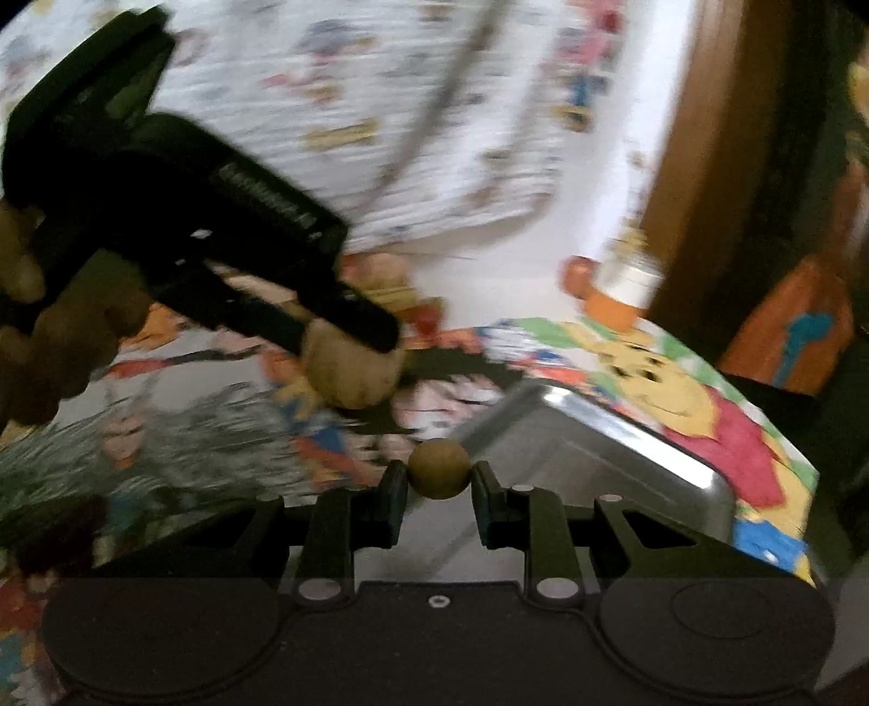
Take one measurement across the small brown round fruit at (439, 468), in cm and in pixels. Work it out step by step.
Real size ≈ 1.9 cm
Edges: (439, 439), (439, 499)
Size in the image = 499 − 439 = 60 px
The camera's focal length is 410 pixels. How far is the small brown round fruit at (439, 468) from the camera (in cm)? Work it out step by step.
Depth = focal length × real size / size in the image = 410 × 1.9 / 60 = 13.0 cm
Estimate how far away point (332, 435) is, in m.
0.25
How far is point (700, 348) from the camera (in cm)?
71.3
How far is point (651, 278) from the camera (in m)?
0.45
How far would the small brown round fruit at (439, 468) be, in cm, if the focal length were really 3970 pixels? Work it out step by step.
Depth = focal length × real size / size in the image = 3970 × 1.9 / 60 = 125.7 cm
